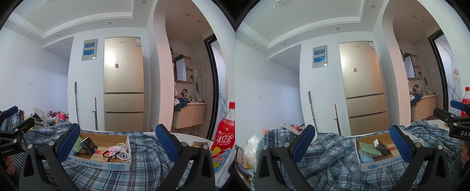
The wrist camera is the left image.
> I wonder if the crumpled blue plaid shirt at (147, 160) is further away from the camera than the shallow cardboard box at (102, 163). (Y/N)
Y
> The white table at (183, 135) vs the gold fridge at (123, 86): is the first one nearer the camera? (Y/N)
Y
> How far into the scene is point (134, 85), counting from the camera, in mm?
about 1114 mm
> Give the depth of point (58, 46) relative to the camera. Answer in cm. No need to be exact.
about 201 cm
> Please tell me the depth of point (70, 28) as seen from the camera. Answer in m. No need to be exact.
about 1.42 m
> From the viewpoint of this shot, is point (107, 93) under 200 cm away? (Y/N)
Y
